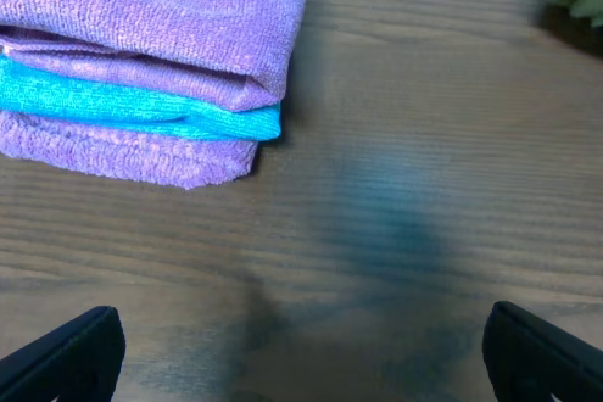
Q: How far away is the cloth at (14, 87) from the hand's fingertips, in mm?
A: 185 millimeters
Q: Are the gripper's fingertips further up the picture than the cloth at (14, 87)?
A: no
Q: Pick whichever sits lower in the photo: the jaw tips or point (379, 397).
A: point (379, 397)
